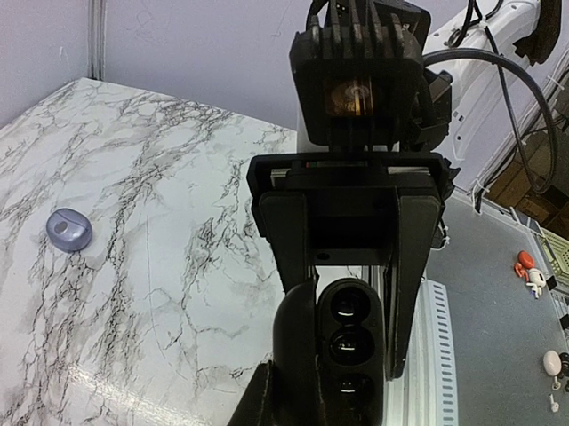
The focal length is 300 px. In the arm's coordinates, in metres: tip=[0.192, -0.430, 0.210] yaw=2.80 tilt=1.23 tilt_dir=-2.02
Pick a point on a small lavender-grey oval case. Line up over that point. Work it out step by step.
Small lavender-grey oval case: pixel (69, 231)
Where the gripper would land: (231, 424)
Gap right in the image ~ -0.213 m
Gap up in the image ~ 0.161 m
Image right, in the arm's axes = (cos(yaw), sin(yaw)) = (cos(2.80), sin(2.80)) = (-0.942, 0.335)
Image up, in the arm's axes = (-sin(yaw), cos(yaw)) = (-0.335, -0.942)
Move = gap right * image right + gap up * image up = -0.213 * (-0.942, 0.335) + 0.161 * (-0.335, -0.942) = (0.147, -0.223) m
Target = tip + move = (0.192, -0.430) + (0.147, -0.223) = (0.339, -0.653) m
Length of the move = sqrt(0.147**2 + (-0.223)**2) = 0.267 m
Already lined up (within 0.02 m)? 0.267 >= 0.02, so no
